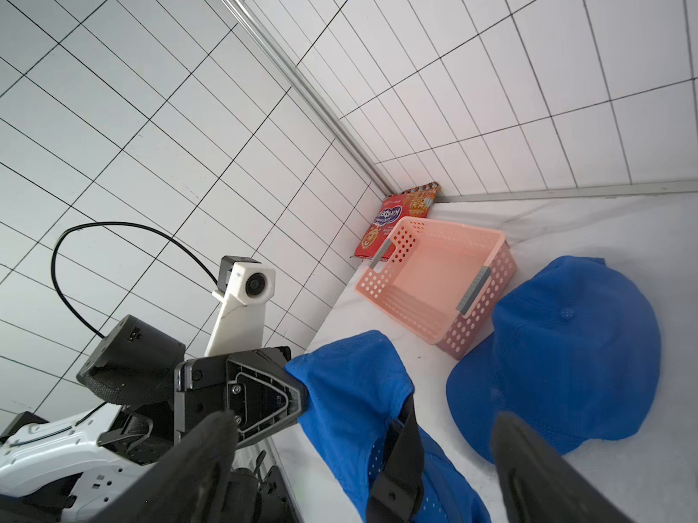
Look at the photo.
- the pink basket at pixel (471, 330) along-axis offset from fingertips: 13 inches.
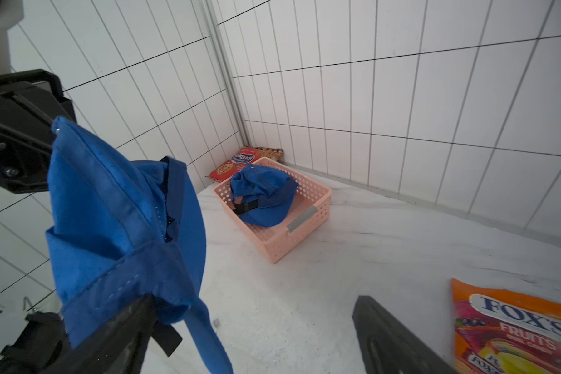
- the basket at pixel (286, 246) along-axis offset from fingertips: 12 inches.
